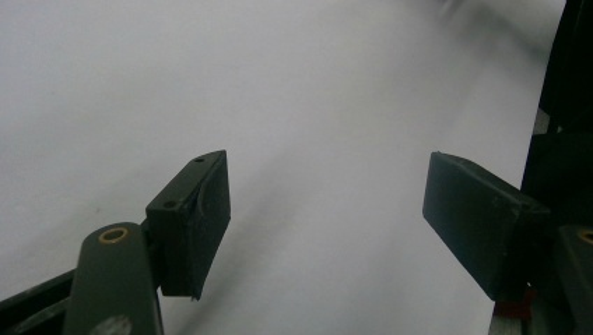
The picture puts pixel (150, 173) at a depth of 14.5 cm.
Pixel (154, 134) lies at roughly 15.4 cm from the camera.
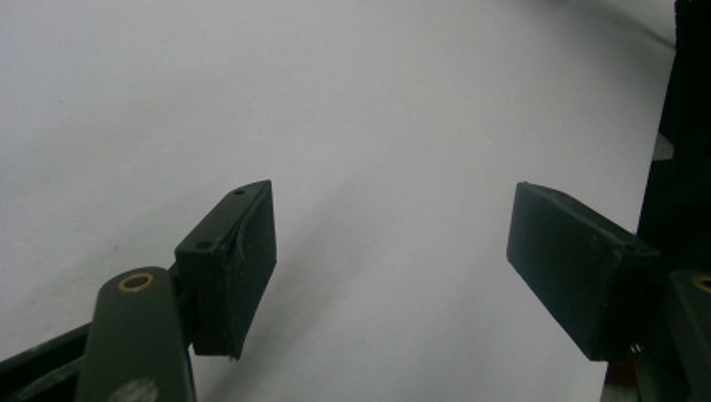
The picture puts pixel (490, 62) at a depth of 24.7 cm.
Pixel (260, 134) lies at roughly 16.5 cm from the camera.
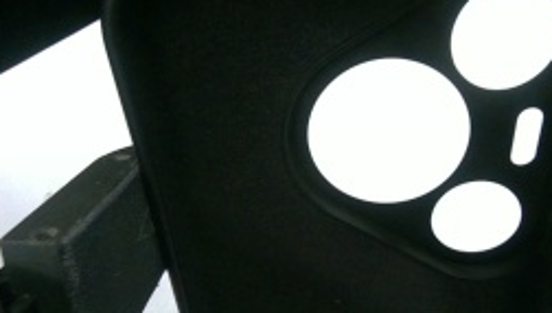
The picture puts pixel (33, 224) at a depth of 7.2 cm.
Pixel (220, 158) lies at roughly 8.1 cm from the camera.
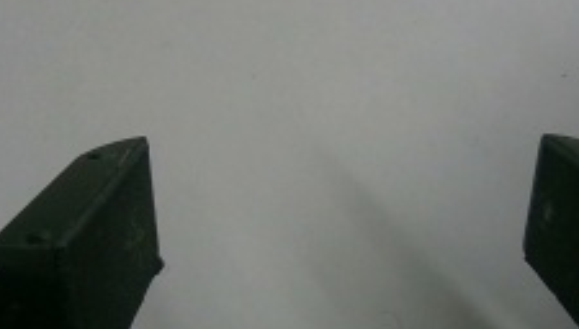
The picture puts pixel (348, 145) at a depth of 16.3 cm.
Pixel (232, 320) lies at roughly 14.3 cm from the camera.
